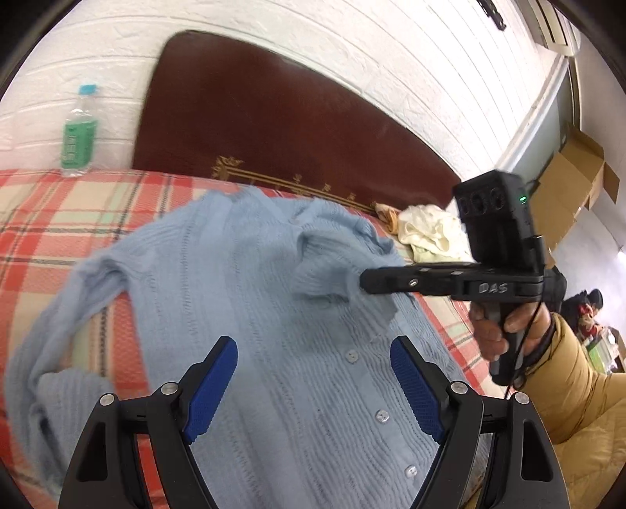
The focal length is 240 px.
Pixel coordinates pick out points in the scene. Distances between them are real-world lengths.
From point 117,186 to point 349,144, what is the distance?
1.408 feet

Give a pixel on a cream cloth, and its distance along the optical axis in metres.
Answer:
(427, 231), 0.552 metres

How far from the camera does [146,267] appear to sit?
184mm

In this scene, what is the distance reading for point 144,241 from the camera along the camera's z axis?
0.192m

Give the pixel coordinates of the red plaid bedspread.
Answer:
(50, 219)

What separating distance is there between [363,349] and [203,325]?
16.9cm

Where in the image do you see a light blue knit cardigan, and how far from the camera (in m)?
(273,312), 0.235 m

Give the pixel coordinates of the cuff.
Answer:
(321, 270)

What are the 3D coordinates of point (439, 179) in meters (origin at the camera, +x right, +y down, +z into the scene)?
(0.368, -0.272, 0.598)

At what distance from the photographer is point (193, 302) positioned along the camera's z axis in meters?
0.197

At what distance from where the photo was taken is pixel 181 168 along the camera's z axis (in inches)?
13.73

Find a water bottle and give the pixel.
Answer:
(78,132)

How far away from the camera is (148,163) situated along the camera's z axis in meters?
0.312

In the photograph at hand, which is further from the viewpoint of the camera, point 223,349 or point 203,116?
point 203,116

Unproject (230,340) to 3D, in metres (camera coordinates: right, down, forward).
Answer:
(-0.040, 0.032, 0.108)

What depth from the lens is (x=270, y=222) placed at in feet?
1.077

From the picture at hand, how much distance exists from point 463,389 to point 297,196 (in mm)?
456

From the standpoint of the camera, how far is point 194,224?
0.244 metres

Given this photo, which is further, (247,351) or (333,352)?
(333,352)

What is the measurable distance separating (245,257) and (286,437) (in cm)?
19.0

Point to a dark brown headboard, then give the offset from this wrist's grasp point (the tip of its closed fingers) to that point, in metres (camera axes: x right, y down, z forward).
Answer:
(273, 117), offset (-0.068, -0.303, 0.218)

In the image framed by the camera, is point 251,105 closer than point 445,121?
Yes

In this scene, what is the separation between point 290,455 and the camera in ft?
0.476
